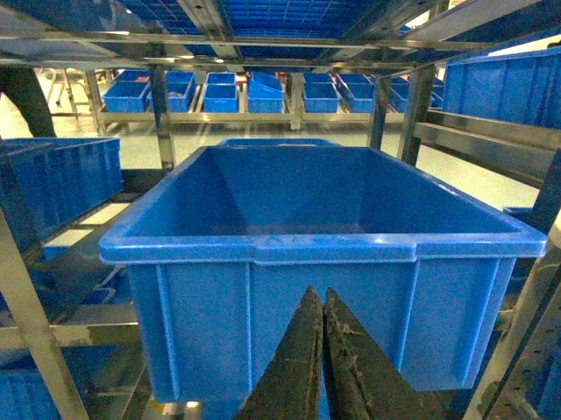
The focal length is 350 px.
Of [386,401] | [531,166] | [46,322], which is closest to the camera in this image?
[386,401]

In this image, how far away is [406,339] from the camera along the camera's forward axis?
307 mm

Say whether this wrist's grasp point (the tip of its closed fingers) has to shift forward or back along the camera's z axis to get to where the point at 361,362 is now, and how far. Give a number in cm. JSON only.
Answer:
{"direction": "back", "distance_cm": 3.2}

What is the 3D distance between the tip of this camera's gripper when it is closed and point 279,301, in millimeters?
184

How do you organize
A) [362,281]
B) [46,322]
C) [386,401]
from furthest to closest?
[46,322] → [362,281] → [386,401]

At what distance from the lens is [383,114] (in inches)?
41.95

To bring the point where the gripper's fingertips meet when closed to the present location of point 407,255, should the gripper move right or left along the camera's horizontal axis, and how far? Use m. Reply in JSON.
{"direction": "right", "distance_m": 0.079}

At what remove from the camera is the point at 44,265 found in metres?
0.43

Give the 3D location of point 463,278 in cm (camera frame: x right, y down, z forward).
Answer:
(14.5, 5.2, 28.6)

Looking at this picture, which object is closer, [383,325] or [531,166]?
[383,325]

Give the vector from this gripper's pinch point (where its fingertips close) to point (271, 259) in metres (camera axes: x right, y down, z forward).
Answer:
(-0.020, 0.009, 0.149)

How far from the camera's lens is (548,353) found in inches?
23.92

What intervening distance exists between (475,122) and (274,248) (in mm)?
797

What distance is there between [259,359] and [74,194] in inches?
27.60

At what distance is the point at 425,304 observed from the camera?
11.54 inches

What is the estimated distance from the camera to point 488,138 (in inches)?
30.20

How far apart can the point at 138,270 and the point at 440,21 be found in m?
0.55

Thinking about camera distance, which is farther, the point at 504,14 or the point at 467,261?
the point at 504,14

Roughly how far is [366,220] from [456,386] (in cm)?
40.9

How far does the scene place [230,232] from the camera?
0.71 metres

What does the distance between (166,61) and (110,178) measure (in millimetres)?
369

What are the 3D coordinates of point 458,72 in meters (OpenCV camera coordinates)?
(0.509, -0.424, 1.031)

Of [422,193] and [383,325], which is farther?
[422,193]

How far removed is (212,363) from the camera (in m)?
0.30

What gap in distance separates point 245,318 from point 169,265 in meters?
0.07

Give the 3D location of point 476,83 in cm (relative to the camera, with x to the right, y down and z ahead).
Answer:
(51.9, -36.1, 95.5)

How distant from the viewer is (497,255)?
0.892ft
